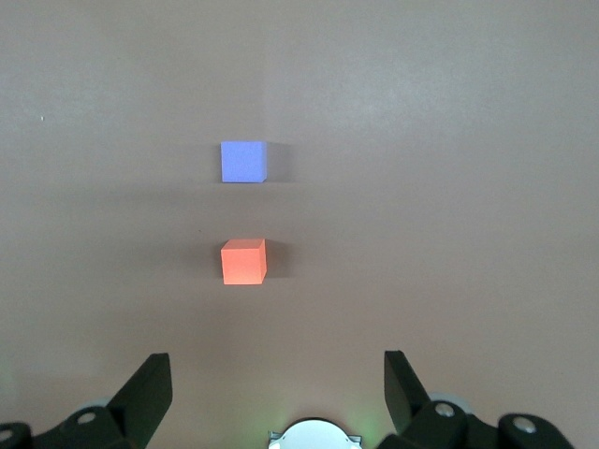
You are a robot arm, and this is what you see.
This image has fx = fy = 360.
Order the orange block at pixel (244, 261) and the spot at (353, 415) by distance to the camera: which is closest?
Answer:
the orange block at pixel (244, 261)
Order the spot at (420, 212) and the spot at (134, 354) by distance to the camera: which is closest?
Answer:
the spot at (420, 212)
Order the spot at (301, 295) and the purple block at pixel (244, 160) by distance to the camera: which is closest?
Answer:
the purple block at pixel (244, 160)
